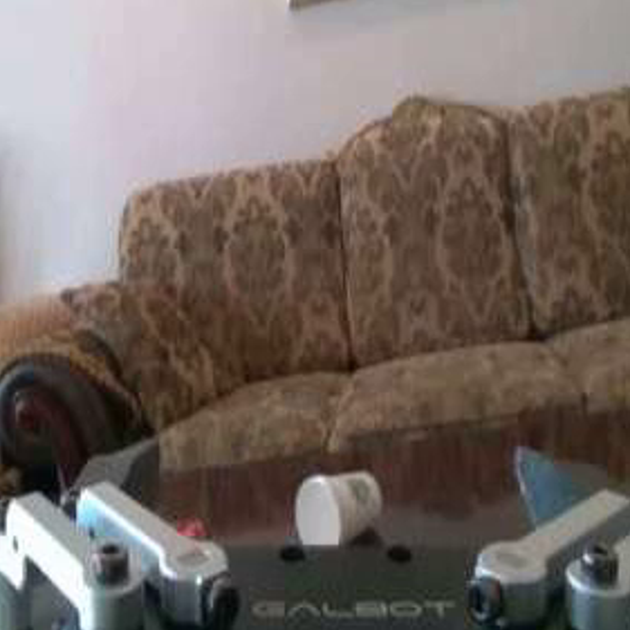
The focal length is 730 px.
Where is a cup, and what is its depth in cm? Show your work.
Pixel: (337, 507)
Edges: (294, 508), (382, 508)
Size in the image = 382 − 294 = 88 px
Physical size ≈ 11.1 cm
Distance = focal length × physical size ÷ size in the image = 730 × 11.1 ÷ 88 = 92.1 cm
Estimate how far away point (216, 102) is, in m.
2.68
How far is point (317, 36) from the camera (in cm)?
261.2
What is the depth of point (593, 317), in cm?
209.3
